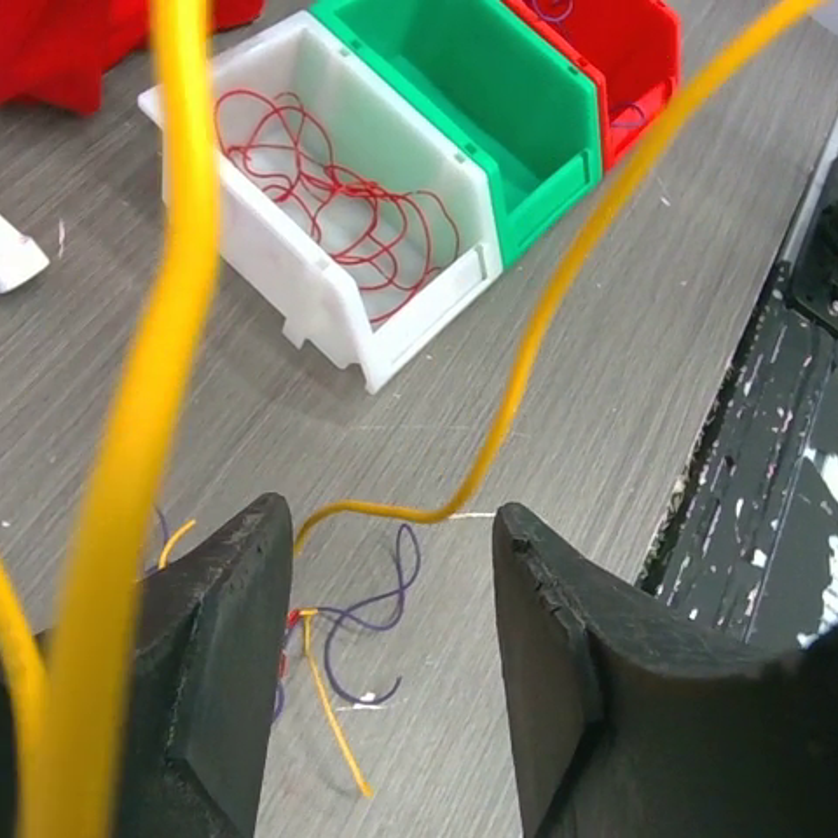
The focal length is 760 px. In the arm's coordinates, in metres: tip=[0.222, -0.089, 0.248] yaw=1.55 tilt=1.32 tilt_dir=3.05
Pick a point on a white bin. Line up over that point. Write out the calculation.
White bin: at (290, 60)
Going straight down, the gripper lands at: (261, 665)
Error right in the picture ≈ -0.018 m, after correcting for the viewing angle (in raw pixels, the point is right of the landing spot)
Error up in the picture ≈ 0.322 m
Picture right, in the arm's axes = (cos(yaw), sin(yaw)) = (cos(1.55), sin(1.55)) = (0.021, 1.000)
Picture up, in the arm's axes = (-sin(yaw), cos(yaw)) = (-1.000, 0.021)
Move = error right × picture right + error up × picture up = -0.018 × (0.021, 1.000) + 0.322 × (-1.000, 0.021) = (-0.322, -0.011) m
Target = tip + move = (0.222, -0.089) + (-0.322, -0.011) = (-0.100, -0.100) m
Distance to move = √((-0.322)² + (-0.011)²) = 0.322 m
Lined up before moving (within 0.02 m)? 0.322 ≥ 0.02, so no
